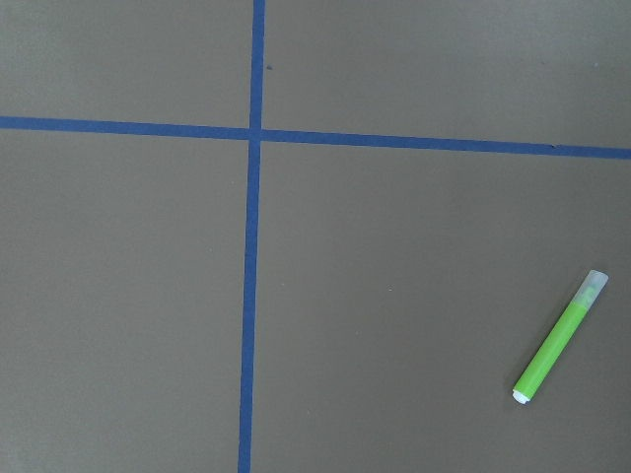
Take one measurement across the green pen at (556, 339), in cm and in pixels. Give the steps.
True size ~ 13.3 cm
Edges: (518, 400), (600, 272)
Apparent size = sqrt((600 - 518)**2 + (400 - 272)**2) = 152 px
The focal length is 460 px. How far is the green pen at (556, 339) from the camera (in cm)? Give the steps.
Distance from the camera = focal length * true size / apparent size = 460 * 13.3 / 152 = 40.2 cm
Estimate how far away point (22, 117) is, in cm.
37.0
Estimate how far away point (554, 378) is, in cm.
40.5
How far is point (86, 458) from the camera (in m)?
0.37
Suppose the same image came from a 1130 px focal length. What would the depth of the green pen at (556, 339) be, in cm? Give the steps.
Distance from the camera = focal length * true size / apparent size = 1130 * 13.3 / 152 = 98.9 cm
